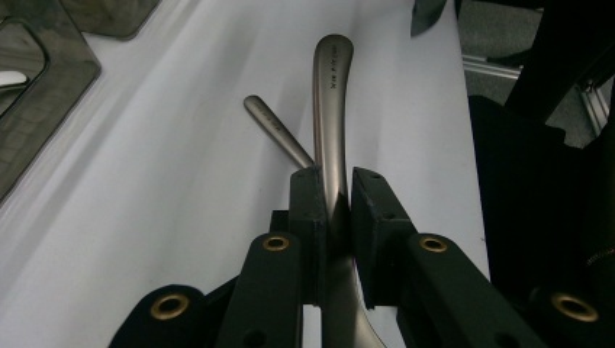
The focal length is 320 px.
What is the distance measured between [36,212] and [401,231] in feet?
0.640

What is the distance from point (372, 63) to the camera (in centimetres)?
24.4

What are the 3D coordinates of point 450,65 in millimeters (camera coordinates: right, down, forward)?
(113, -85, 248)

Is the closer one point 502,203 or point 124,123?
point 124,123

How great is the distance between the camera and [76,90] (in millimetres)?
204

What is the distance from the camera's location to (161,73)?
8.93 inches

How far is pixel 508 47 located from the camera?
1.182 meters

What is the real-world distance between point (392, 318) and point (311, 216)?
0.345ft

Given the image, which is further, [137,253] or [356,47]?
[356,47]

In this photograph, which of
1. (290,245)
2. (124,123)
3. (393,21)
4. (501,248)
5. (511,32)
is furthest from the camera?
(511,32)

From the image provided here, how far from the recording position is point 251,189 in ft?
0.605

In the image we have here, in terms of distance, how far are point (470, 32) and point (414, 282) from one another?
55.66 inches

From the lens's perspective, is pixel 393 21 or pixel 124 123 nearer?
pixel 124 123

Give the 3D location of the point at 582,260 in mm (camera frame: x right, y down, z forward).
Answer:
(187, 59, 213)

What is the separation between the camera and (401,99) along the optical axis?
0.744 ft

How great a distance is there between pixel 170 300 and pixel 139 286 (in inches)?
4.68

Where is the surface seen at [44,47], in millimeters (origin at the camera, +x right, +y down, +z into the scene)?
(-149, -72, 177)

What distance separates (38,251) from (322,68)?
169 mm

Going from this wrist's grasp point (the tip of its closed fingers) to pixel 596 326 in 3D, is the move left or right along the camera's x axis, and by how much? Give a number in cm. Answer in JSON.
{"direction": "right", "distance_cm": 3.6}

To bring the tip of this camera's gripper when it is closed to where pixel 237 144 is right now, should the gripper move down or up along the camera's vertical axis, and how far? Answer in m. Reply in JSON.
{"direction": "up", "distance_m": 0.026}

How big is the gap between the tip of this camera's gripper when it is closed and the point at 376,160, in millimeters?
94

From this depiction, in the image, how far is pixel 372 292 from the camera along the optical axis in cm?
7.6

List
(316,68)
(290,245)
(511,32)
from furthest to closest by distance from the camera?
(511,32), (316,68), (290,245)

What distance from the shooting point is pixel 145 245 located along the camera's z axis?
0.164m

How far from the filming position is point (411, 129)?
21.4 cm

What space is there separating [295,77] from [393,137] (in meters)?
0.084

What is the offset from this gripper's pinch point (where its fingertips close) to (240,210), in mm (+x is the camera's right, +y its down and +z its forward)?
(-48, 13, 64)
